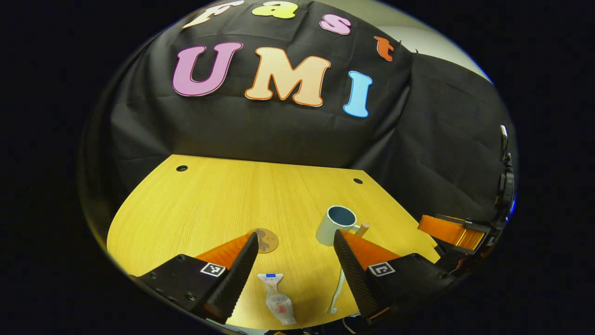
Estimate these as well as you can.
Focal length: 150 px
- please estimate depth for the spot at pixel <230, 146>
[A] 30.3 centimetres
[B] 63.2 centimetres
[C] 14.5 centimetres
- [B]
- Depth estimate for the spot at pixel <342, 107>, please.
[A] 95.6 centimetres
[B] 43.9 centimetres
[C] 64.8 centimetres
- [C]
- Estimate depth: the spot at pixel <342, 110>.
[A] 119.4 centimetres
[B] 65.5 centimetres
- [B]
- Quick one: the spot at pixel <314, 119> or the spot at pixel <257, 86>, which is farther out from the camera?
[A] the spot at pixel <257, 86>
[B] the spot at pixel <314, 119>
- [B]
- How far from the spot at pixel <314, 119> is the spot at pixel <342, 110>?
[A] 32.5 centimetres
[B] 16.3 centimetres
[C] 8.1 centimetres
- [B]
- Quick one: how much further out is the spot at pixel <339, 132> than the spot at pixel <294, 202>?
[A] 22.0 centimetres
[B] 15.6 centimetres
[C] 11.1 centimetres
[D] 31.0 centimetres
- [A]
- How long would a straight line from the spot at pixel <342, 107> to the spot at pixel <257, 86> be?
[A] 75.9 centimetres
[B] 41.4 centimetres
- [B]
